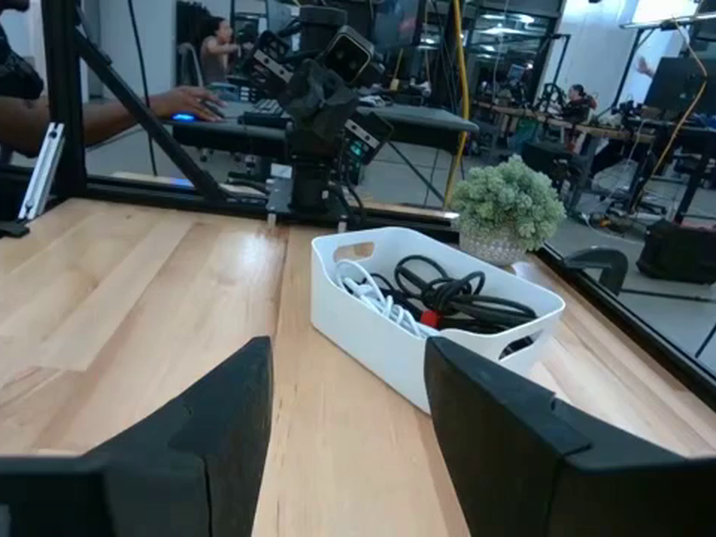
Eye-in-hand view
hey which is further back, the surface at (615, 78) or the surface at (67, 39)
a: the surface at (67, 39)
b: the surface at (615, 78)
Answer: b: the surface at (615, 78)
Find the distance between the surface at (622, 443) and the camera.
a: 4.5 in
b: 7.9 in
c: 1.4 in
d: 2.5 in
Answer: d: 2.5 in
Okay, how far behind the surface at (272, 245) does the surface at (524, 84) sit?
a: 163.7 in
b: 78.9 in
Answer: a: 163.7 in
